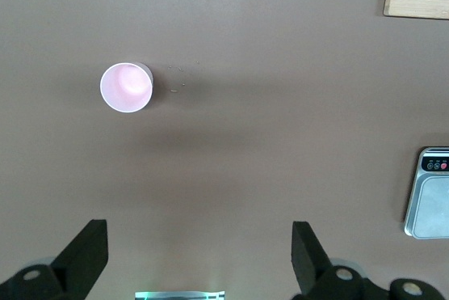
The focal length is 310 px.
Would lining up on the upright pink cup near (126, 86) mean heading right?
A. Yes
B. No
B. No
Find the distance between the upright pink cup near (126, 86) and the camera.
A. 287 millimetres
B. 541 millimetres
B. 541 millimetres
